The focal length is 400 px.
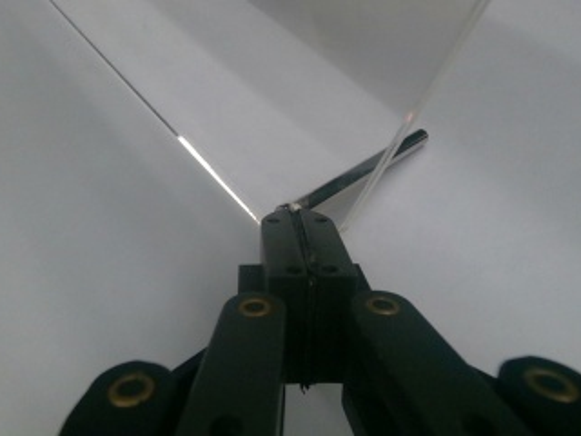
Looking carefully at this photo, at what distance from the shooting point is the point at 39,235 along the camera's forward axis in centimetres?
11.6

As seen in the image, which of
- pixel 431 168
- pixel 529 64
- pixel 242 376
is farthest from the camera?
pixel 529 64

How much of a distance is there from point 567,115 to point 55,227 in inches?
7.84

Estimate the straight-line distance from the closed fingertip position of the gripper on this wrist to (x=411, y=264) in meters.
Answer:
0.041

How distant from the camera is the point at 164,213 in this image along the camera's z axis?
125 mm

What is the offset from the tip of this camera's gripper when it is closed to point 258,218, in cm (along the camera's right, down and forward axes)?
(-1.0, -0.6, 1.0)

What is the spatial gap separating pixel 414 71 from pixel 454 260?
90 mm

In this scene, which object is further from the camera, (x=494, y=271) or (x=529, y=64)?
(x=529, y=64)

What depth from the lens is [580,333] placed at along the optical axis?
0.121m

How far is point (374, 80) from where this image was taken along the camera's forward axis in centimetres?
16.9

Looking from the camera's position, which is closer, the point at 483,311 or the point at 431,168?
the point at 483,311

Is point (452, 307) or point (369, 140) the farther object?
point (369, 140)

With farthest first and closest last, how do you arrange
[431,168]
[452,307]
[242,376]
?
[431,168], [452,307], [242,376]

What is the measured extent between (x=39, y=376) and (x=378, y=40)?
18.3 cm

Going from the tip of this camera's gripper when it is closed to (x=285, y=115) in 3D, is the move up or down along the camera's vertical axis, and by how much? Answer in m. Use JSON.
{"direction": "up", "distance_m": 0.046}

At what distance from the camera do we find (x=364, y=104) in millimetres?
161

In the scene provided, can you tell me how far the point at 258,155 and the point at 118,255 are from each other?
0.059m

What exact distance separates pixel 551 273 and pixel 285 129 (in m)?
0.100

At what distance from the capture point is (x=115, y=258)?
11.5 centimetres

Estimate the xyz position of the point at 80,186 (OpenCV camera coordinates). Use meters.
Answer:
(-0.070, -0.011, 0.126)

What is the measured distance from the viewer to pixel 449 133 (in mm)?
158

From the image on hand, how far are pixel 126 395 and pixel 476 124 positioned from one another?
6.22 inches

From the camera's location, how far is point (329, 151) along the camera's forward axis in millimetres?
146

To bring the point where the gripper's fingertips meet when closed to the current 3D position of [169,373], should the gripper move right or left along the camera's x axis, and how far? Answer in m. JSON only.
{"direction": "left", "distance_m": 0.017}

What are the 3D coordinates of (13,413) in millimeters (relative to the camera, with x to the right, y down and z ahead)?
(-68, 48, 92)

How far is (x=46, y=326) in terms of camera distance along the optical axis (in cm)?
10.3

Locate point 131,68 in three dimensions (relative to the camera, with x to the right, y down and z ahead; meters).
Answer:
(-0.066, -0.062, 0.157)
